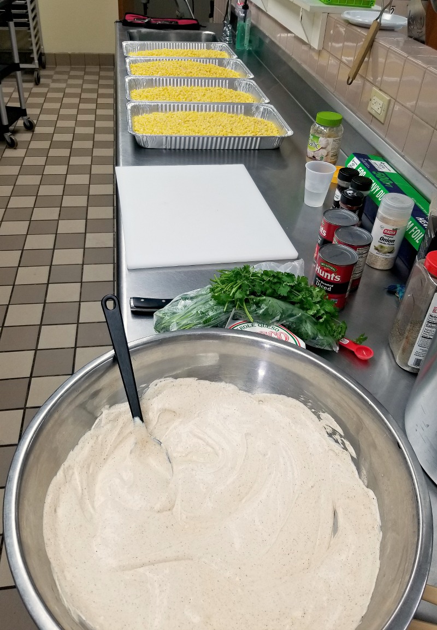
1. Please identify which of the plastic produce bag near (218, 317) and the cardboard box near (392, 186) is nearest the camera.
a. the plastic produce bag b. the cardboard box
a
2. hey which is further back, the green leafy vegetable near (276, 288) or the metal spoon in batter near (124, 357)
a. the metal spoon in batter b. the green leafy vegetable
b
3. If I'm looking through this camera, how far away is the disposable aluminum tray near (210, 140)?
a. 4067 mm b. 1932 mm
b
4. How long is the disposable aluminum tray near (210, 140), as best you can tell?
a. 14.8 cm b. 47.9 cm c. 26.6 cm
b
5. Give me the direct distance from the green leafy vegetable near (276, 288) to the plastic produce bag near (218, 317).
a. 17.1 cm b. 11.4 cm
b
